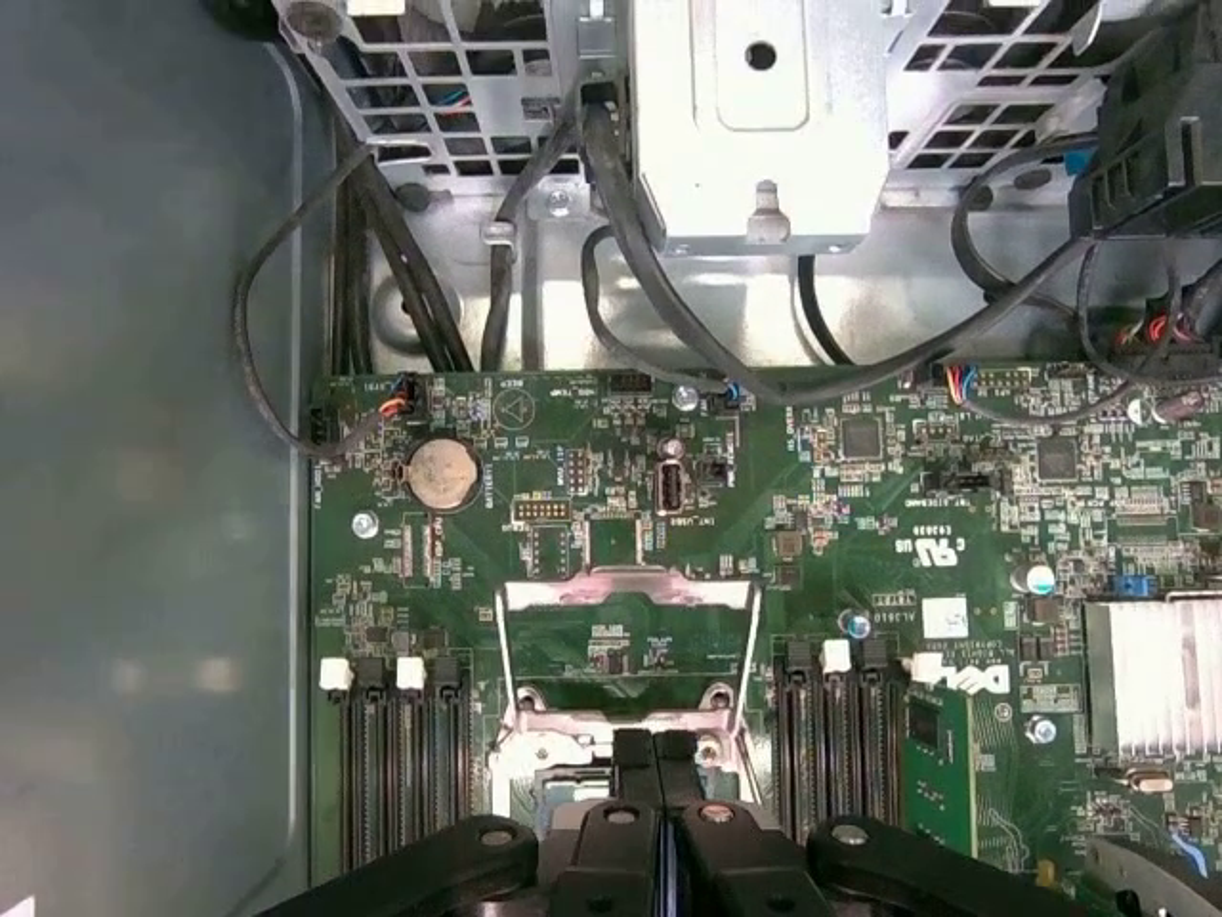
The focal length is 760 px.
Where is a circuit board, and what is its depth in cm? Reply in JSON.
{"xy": [613, 549], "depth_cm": 22.1}
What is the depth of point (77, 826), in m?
0.126
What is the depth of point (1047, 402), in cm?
22.4
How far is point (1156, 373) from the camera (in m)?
0.219
